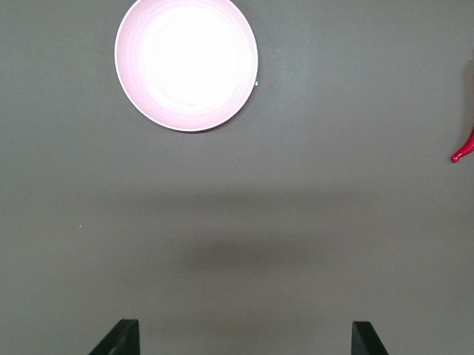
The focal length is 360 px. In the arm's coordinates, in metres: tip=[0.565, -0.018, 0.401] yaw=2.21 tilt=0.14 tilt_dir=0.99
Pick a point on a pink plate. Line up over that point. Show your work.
Pink plate: at (187, 55)
Going straight down, the gripper lands at: (250, 175)
Error right in the picture ≈ -0.085 m
Error up in the picture ≈ 0.177 m
Picture right, in the arm's axes = (cos(yaw), sin(yaw)) = (cos(2.21), sin(2.21)) = (-0.597, 0.803)
Picture up, in the arm's axes = (-sin(yaw), cos(yaw)) = (-0.803, -0.597)
Move = error right × picture right + error up × picture up = -0.085 × (-0.597, 0.803) + 0.177 × (-0.803, -0.597) = (-0.091, -0.174) m
Goal = tip + move = (0.565, -0.018) + (-0.091, -0.174) = (0.474, -0.192) m
Length of the move = √((-0.091)² + (-0.174)²) = 0.196 m
Lined up to begin with (within 0.02 m)? 0.196 ≥ 0.02, so no
